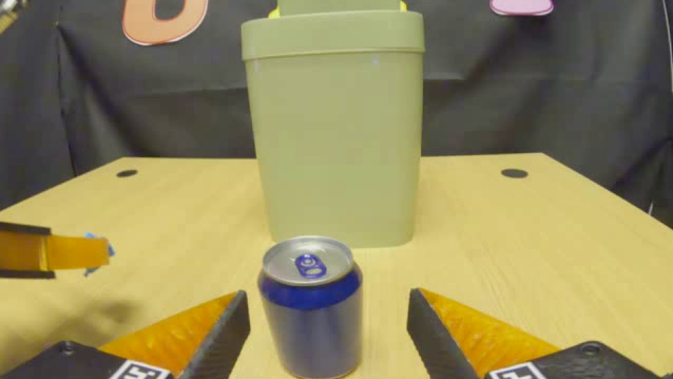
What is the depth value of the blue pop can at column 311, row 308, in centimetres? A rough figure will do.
17
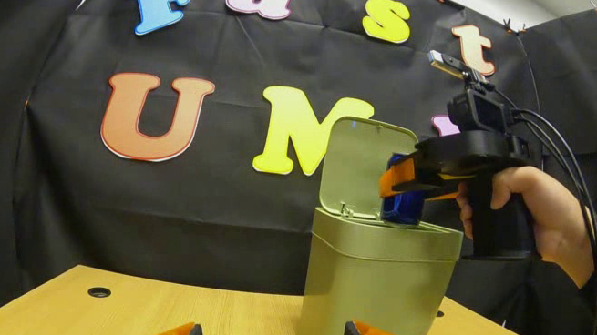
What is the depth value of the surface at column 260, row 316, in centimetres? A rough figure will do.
48
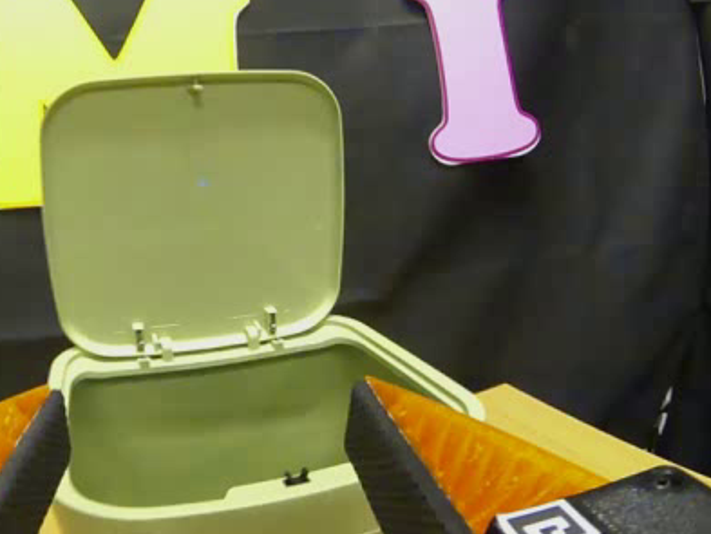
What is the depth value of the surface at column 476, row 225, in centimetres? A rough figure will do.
76
